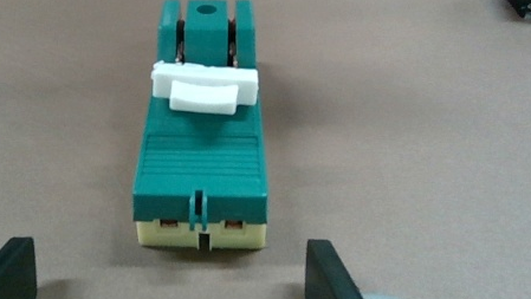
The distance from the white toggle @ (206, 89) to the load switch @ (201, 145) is 20 mm.
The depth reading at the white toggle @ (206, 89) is 165 mm.
